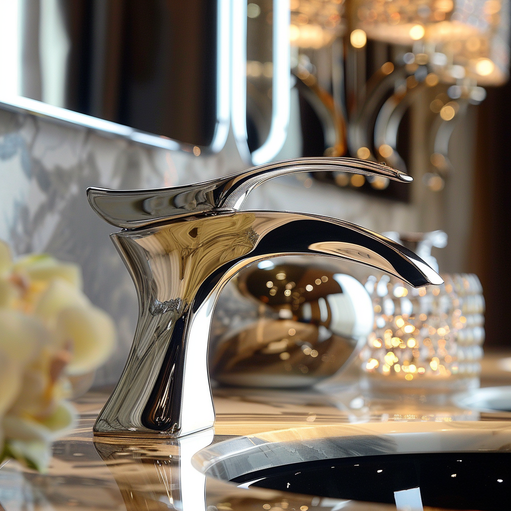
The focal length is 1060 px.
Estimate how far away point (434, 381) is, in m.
0.881
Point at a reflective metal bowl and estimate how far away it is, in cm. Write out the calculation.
Location: (293, 325)
Edges: (210, 366), (365, 290)
Size in the image = sqrt((365 - 210)**2 + (366 - 290)**2) = 173 px
Physical size ~ 14.2 cm
Depth = focal length * physical size / size in the image = 1060 * 14.2 / 173 = 87.0 cm
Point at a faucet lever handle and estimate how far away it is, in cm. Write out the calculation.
Location: (214, 190)
Edges: (97, 211), (411, 177)
Size in the image = sqrt((411 - 97)**2 + (211 - 177)**2) = 316 px
Physical size ~ 19.6 cm
Depth = focal length * physical size / size in the image = 1060 * 19.6 / 316 = 65.7 cm
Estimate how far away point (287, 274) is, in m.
0.885
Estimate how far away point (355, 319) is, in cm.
87.7
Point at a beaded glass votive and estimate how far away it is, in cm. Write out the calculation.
Location: (425, 334)
Edges: (359, 356), (483, 315)
Size in the image = sqrt((483 - 359)**2 + (356 - 315)**2) = 131 px
Physical size ~ 11.1 cm
Depth = focal length * physical size / size in the image = 1060 * 11.1 / 131 = 89.8 cm
